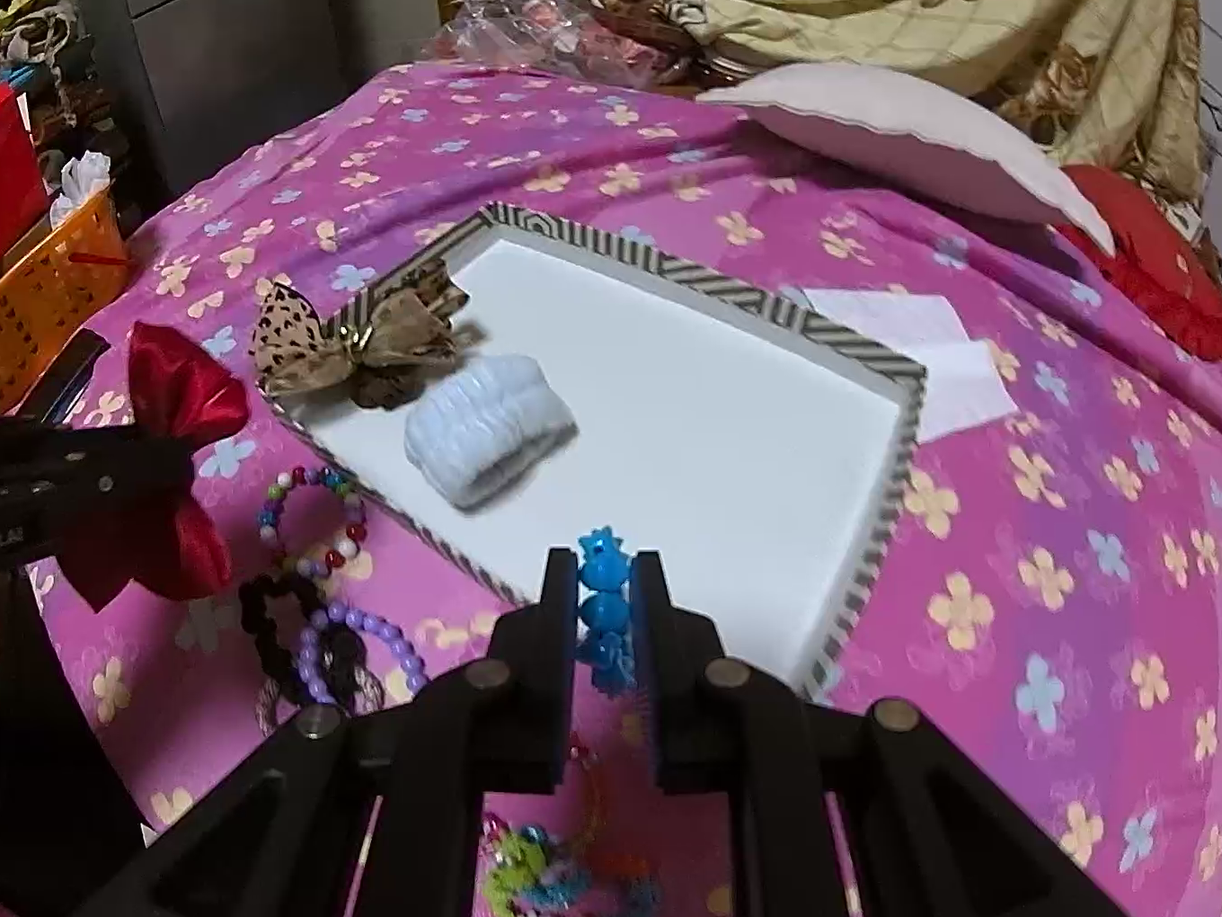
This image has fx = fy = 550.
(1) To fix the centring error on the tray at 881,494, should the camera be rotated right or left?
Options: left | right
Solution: right
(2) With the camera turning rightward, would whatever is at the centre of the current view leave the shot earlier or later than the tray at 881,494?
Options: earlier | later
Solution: earlier
